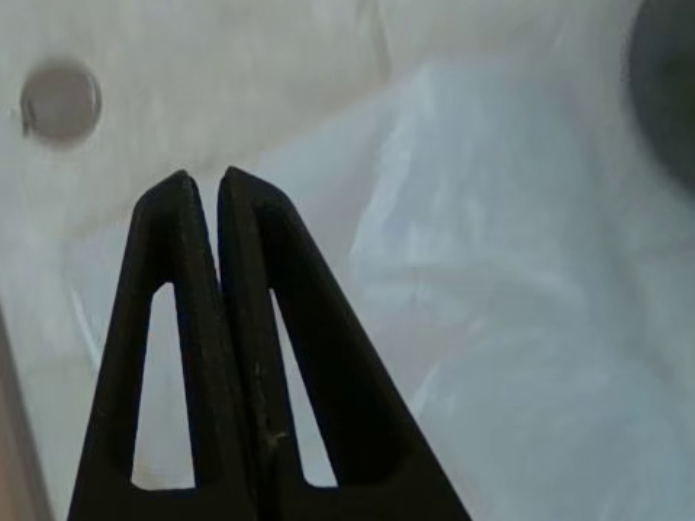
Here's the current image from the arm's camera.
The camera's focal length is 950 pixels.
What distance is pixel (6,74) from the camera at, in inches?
~26.0 in

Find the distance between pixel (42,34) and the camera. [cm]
~65.9 cm

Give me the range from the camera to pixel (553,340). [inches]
~20.7 in

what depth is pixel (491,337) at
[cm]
~51.9 cm

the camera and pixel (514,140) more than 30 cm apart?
yes

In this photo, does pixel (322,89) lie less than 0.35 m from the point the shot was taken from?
no

